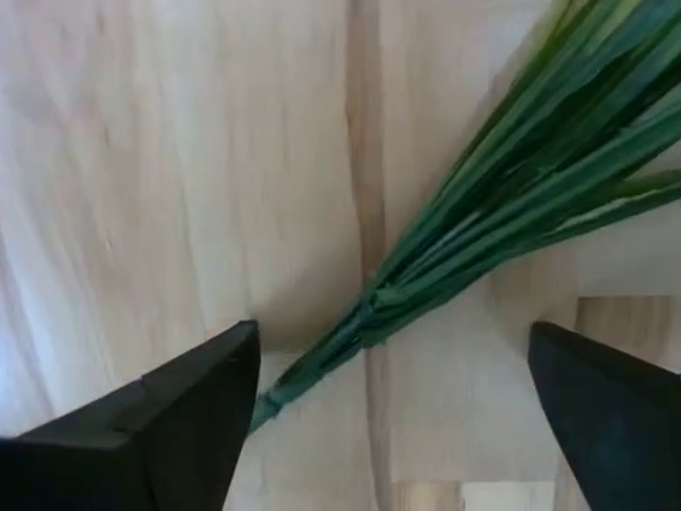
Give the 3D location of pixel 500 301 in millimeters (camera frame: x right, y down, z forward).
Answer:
(35, 10, 100)

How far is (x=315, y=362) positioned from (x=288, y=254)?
0.085ft

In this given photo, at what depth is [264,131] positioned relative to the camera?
93 mm

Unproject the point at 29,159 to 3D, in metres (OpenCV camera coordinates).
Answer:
(-0.065, -0.020, 0.097)

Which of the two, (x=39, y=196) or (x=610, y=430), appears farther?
(x=39, y=196)

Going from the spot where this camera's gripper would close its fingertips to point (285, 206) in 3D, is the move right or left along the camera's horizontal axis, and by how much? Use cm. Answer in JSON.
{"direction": "left", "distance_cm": 2.5}

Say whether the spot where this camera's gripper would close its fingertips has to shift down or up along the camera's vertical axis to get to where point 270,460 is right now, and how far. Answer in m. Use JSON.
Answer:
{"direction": "down", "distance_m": 0.032}

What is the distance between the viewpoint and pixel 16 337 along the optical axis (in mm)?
110

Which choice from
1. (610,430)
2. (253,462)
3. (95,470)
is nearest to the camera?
(95,470)

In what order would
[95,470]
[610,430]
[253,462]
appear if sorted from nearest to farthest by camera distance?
[95,470] → [610,430] → [253,462]

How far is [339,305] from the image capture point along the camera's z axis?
4.05 inches

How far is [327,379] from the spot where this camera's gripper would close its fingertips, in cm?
1.9

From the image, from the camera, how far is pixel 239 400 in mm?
90

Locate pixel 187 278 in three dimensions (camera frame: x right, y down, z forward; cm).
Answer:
(-3.4, 0.5, 10.3)

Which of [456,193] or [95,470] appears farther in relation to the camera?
[456,193]

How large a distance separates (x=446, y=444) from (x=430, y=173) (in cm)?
6.7

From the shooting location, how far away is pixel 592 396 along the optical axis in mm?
80

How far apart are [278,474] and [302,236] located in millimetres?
65

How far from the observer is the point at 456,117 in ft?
0.294

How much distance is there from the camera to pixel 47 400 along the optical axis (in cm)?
11.6

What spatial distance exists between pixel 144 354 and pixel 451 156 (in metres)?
0.083

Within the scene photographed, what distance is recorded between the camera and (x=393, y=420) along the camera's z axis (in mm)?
112

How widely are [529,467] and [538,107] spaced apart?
0.087 metres

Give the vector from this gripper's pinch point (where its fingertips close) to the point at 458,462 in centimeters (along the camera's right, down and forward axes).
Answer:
(1.6, 3.2, 0.6)

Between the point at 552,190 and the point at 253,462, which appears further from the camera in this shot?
the point at 253,462

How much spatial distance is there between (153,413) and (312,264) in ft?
0.152

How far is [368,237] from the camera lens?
0.321ft
